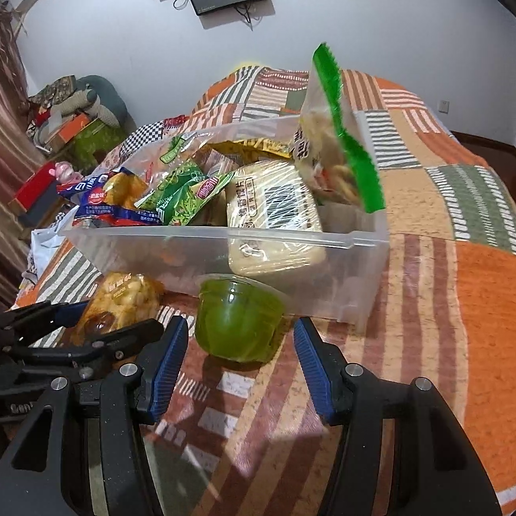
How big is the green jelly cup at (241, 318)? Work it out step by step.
Physical size: about 4.4 cm
Edge pixels: (231, 361), (251, 280)
Size in pixels = sqrt((251 - 231)^2 + (361 - 280)^2) = 83 px
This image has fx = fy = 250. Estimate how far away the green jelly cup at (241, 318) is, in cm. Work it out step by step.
Depth = focal length * physical size / size in pixels = 250 * 4.4 / 83 = 13.3 cm
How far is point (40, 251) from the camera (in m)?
0.587
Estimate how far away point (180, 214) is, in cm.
14.6
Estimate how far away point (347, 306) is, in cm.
11.8
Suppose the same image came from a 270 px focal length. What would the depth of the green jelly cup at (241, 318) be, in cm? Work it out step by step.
Depth = focal length * physical size / size in pixels = 270 * 4.4 / 83 = 14.3 cm
